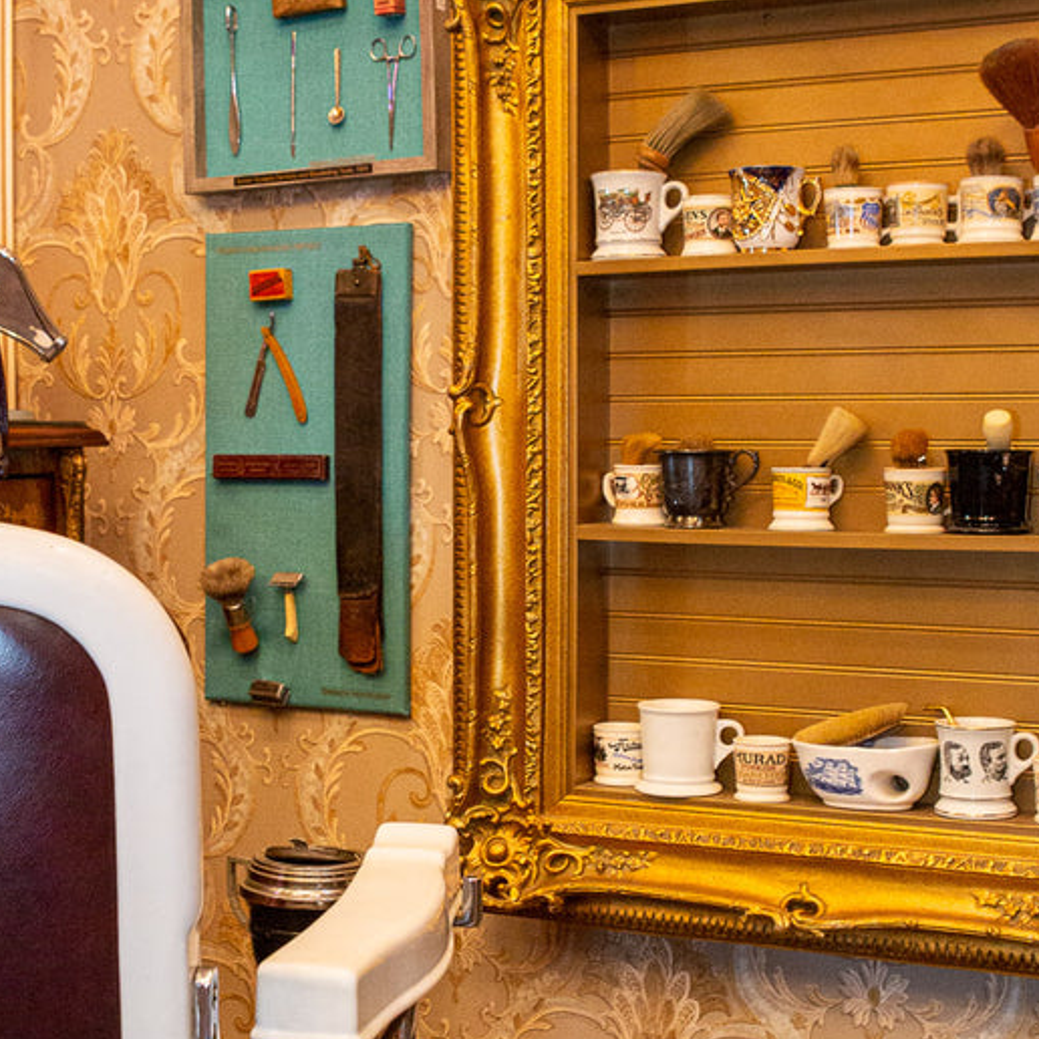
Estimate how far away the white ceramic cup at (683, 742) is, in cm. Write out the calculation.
Edges: (639, 730), (743, 730)
Real size parallel to the image plane ≈ 13.5 cm
Size in pixels = 743 - 639 = 104 px
Focal length ≈ 2030 px
Depth = focal length * real size / size in pixels = 2030 * 13.5 / 104 = 263.5 cm
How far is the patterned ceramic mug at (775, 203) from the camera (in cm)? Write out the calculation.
Edges: (732, 197), (821, 197)
Real size parallel to the image plane ≈ 11.3 cm
Size in pixels = 821 - 732 = 89 px
Depth = focal length * real size / size in pixels = 2030 * 11.3 / 89 = 257.7 cm
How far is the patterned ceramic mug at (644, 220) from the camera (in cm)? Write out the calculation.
Edges: (592, 195), (686, 195)
Real size parallel to the image plane ≈ 12.3 cm
Size in pixels = 686 - 592 = 94 px
Depth = focal length * real size / size in pixels = 2030 * 12.3 / 94 = 265.6 cm
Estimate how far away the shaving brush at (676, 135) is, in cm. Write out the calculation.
Edges: (637, 165), (719, 98)
Real size parallel to the image plane ≈ 13.9 cm
Size in pixels = sqrt((719 - 637)^2 + (165 - 98)^2) = 106 px
Depth = focal length * real size / size in pixels = 2030 * 13.9 / 106 = 266.2 cm
